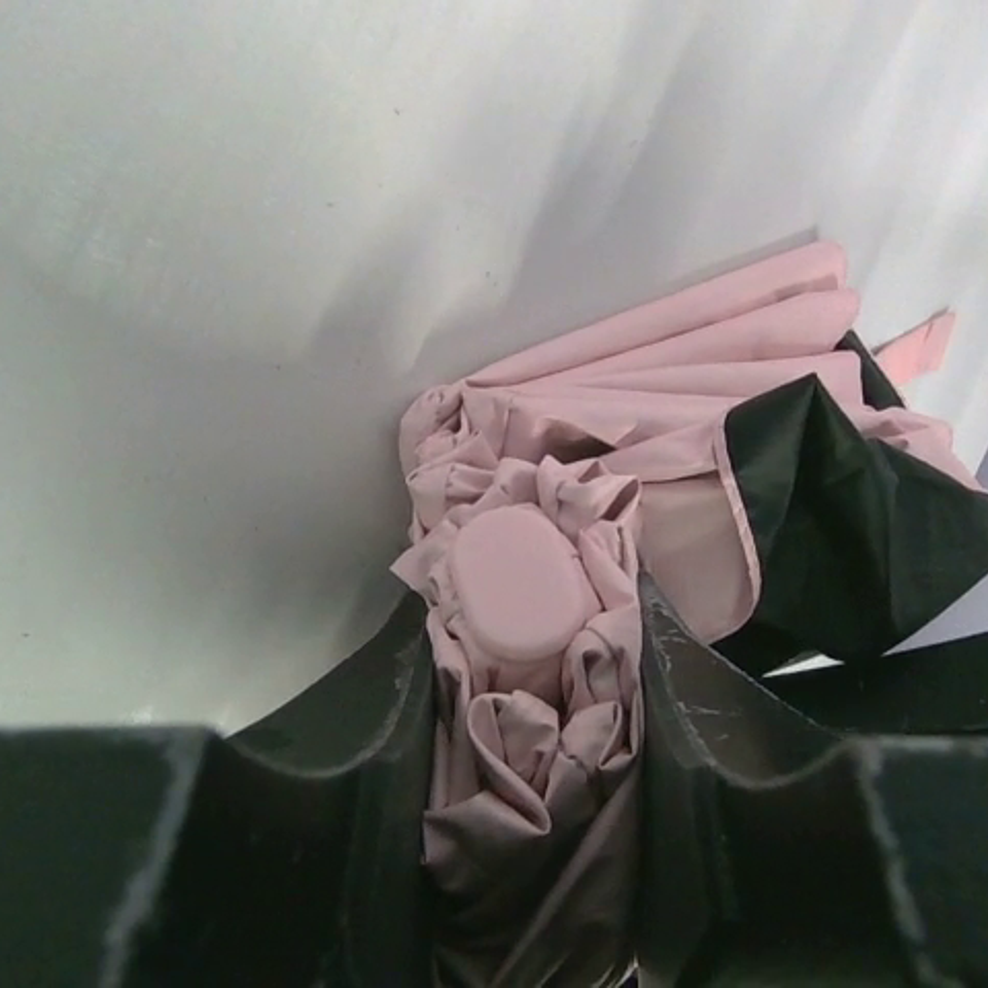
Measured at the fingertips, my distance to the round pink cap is 3 centimeters.
